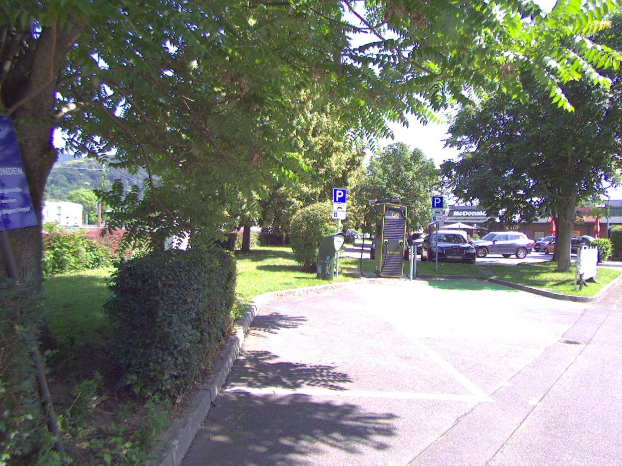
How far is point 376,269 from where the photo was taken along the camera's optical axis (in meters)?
13.2

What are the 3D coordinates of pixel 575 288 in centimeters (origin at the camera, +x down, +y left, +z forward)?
(139, -675, 1087)

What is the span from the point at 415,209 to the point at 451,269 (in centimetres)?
2002

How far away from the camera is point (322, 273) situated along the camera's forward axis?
11.6 m

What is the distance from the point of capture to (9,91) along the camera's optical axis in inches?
122

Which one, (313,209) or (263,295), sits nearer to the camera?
(263,295)

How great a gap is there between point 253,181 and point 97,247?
7.66 m

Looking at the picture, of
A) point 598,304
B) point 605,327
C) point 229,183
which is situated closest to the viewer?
point 229,183

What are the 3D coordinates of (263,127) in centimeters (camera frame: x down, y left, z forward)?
(-95, 45, 384)

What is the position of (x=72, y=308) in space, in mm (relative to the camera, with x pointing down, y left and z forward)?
(1106, 3643, 6133)

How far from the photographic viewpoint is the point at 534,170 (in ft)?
47.5

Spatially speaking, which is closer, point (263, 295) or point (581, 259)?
point (263, 295)

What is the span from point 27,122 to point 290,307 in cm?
562

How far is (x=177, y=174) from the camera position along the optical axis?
6.48 metres

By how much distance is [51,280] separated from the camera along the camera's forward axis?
885 centimetres

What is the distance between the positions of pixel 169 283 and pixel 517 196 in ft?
50.3

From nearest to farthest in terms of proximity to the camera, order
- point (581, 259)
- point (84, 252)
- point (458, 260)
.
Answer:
point (84, 252) → point (581, 259) → point (458, 260)

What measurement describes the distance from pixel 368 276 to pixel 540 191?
6.32 metres

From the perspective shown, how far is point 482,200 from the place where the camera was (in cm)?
1490

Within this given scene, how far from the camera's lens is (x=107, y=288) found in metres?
2.96

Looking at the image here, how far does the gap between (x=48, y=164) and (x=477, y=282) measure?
40.9ft

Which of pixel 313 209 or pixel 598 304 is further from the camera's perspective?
pixel 313 209

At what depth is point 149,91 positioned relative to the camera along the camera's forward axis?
7.21 feet
